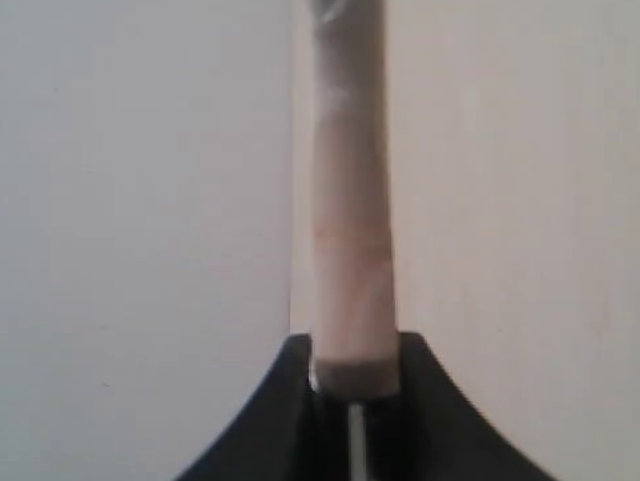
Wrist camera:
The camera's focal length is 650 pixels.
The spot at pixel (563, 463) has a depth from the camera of 255 mm.
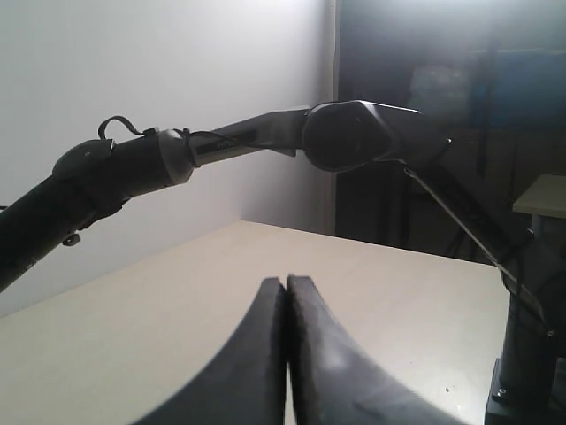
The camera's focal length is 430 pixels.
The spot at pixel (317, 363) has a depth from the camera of 76 mm.
